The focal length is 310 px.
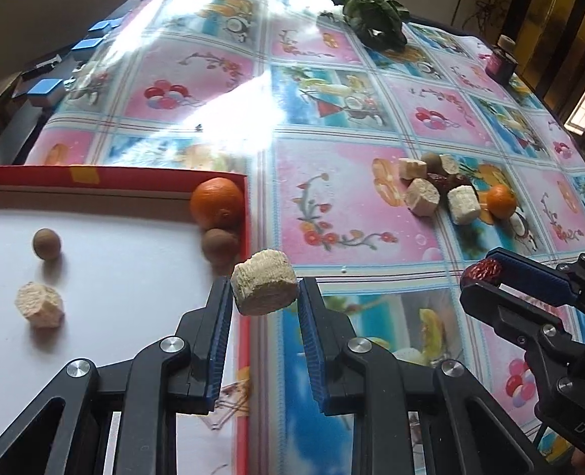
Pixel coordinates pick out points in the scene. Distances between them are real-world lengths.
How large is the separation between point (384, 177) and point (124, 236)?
214 millimetres

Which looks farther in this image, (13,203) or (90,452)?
(13,203)

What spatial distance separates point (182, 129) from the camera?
26.4 cm

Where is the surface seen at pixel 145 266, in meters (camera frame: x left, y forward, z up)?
(0.093, 0.183, -0.020)

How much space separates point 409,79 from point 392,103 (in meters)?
0.090

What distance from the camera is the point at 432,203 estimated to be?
0.235 m

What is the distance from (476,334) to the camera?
0.195m

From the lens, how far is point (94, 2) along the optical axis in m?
0.823

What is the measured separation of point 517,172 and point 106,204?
433 millimetres

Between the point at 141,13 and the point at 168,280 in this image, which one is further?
the point at 141,13

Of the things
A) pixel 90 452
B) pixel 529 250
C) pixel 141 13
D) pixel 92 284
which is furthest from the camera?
pixel 141 13

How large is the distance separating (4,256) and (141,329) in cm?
13.1

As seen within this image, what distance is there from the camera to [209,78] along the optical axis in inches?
11.77

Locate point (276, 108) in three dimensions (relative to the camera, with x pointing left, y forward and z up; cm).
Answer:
(1.5, 29.4, 12.9)

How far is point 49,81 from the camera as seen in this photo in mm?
234

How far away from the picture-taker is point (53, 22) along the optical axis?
0.819m

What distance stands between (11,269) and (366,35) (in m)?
0.530

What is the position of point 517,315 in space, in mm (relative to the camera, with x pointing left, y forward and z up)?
(-100, 109, -36)

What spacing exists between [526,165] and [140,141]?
1.489 feet

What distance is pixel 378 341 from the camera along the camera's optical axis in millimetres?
187

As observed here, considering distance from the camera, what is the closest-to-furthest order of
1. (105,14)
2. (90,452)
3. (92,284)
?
(90,452)
(92,284)
(105,14)

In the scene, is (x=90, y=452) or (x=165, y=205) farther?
(x=165, y=205)

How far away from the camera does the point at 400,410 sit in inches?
2.34
